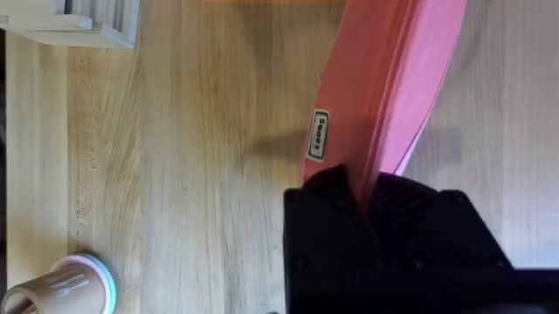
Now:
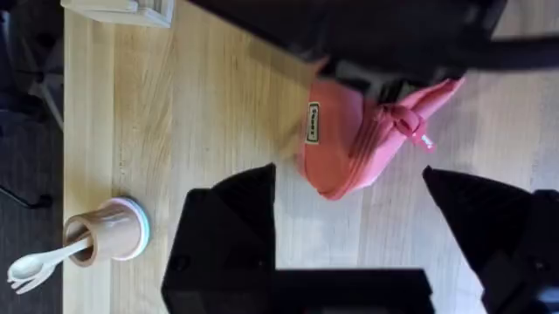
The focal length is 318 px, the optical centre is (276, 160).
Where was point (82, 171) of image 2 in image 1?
[30, 222]
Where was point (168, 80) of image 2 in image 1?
[133, 109]
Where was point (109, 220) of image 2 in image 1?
[62, 287]
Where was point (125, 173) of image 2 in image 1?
[84, 222]
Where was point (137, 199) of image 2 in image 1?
[100, 254]
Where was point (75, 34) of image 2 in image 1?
[19, 60]
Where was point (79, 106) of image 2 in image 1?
[26, 145]
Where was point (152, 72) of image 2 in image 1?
[114, 101]
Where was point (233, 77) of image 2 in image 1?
[212, 102]
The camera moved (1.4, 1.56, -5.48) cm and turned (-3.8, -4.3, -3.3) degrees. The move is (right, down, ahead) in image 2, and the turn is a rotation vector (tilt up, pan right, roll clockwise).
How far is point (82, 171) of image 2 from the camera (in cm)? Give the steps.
In image 1: (30, 222)
Lens distortion: small
With the camera's turn undone = (30, 222) rotated by (3.8, 4.3, 3.3) degrees = (66, 185)
Disparity in x = 66 − 82 = -16 px
Pixels from centre = 66 − 276 = -210 px
Depth = (focal length × move right − pixels from centre × move ahead) ÷ disparity = (318 × 1.4 − (-210) × (-5.48)) ÷ (-16) = (445.2 − 1150.8) ÷ (-16) = -705.6 ÷ (-16) = 44.1 cm
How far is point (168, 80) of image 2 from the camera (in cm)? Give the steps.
In image 1: (133, 109)
Lens distortion: small
With the camera's turn undone = (133, 109) rotated by (3.8, 4.3, 3.3) degrees = (163, 82)
Disparity in x = 163 − 168 = -5 px, too small to triangulate
Depth by eye ≈ 38.4 cm
